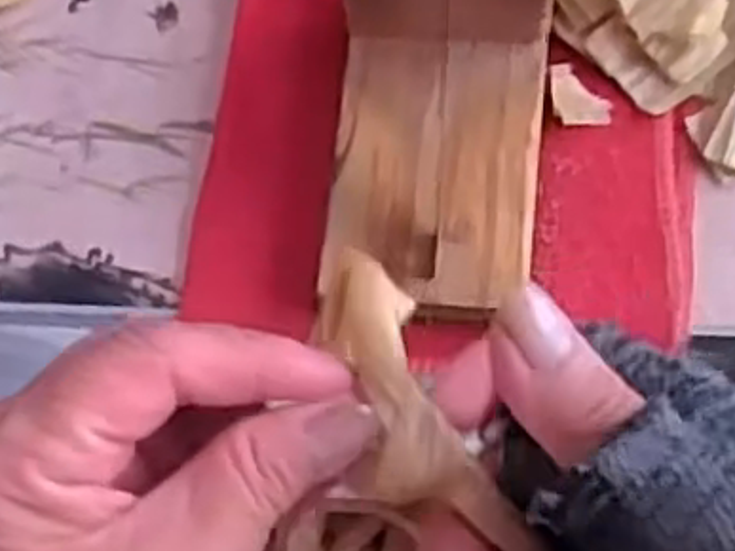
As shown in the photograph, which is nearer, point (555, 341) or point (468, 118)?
point (555, 341)

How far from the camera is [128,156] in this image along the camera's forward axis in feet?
1.254

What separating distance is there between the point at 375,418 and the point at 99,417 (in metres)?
0.057

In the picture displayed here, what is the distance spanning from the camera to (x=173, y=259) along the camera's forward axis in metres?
0.367

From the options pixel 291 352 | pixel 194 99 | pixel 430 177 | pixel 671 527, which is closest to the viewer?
pixel 671 527

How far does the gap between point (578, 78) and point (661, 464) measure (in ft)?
0.579

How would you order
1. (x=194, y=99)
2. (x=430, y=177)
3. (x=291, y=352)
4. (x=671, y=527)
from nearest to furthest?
1. (x=671, y=527)
2. (x=291, y=352)
3. (x=430, y=177)
4. (x=194, y=99)

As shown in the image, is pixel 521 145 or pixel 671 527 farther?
pixel 521 145

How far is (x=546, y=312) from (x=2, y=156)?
0.721 feet

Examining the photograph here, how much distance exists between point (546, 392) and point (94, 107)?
21.6 cm

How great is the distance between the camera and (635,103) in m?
0.365

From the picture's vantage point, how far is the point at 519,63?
359 mm

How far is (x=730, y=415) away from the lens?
24.0 cm

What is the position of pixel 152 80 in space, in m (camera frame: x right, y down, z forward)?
(-0.069, -0.063, 0.391)

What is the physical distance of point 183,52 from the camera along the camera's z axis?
0.393 m

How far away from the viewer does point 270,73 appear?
37.6cm

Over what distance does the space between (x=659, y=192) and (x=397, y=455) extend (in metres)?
0.151

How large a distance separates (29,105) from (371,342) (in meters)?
0.194

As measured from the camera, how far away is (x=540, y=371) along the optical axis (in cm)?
22.9

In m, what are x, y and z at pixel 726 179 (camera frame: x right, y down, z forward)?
(0.108, -0.029, 0.359)

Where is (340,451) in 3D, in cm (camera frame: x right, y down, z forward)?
(-0.5, 3.6, 24.3)

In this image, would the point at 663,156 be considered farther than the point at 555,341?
Yes

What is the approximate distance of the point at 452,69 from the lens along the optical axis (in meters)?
0.360
